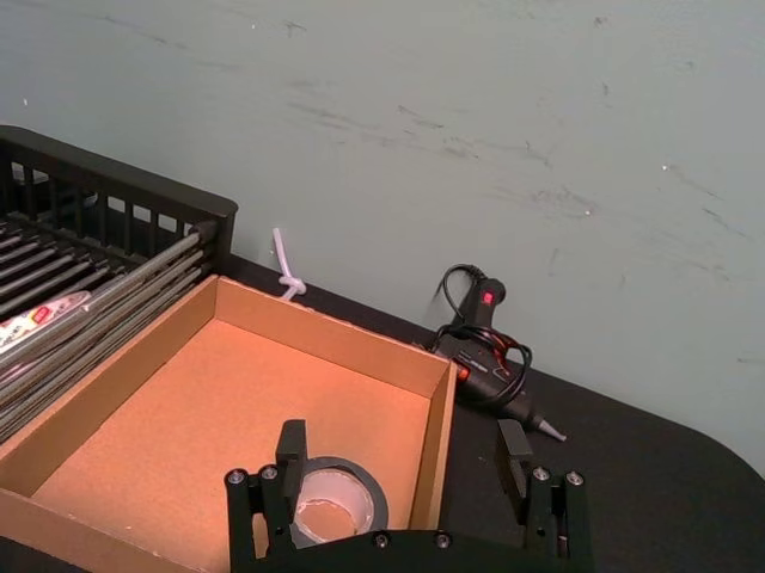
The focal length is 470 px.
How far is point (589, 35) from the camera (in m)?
0.33
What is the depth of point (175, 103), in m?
0.43
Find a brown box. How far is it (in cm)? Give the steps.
Pixel: (112, 476)
Edge pixels: (28, 424), (450, 424)
Size in pixels = 450 − 28 = 422 px
Physical size ≈ 22.4 cm
Distance from the camera = focal length × physical size ÷ size in pixels = 470 × 22.4 ÷ 422 = 24.9 cm
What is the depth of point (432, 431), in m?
0.32
